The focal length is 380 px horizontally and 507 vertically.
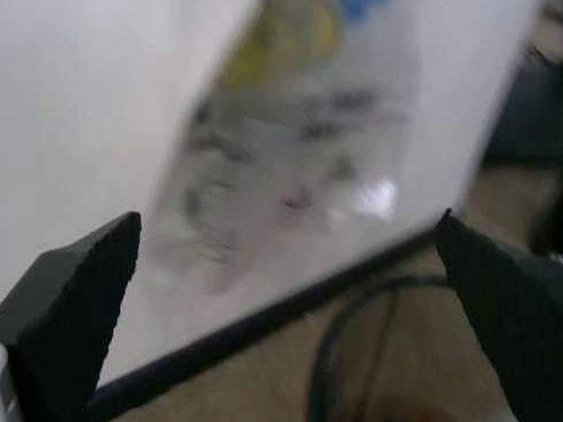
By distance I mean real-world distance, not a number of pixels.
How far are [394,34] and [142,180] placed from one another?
264 mm

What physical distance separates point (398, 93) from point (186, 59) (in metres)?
0.223

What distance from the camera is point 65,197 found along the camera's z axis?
0.307 metres

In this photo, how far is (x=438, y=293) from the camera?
0.325m

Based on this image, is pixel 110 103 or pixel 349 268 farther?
pixel 349 268

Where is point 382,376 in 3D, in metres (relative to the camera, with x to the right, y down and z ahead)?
(0.096, 0.119, 0.362)

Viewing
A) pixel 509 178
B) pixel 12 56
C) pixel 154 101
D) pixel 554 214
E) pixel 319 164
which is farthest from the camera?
pixel 509 178

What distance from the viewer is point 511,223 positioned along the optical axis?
0.894 metres

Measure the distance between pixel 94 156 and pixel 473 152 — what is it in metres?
0.653

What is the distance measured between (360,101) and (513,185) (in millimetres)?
802

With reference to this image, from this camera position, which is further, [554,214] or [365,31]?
[554,214]

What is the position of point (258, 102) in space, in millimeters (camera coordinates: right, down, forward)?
(-21, -73, 340)

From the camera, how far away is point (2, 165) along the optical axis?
0.884ft

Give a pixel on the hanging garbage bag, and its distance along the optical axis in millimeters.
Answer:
[291,119], 367 millimeters

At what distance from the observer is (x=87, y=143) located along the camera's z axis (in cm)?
30.0

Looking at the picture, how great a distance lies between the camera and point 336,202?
1.494 ft

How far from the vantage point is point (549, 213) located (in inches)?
31.68

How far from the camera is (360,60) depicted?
14.52 inches
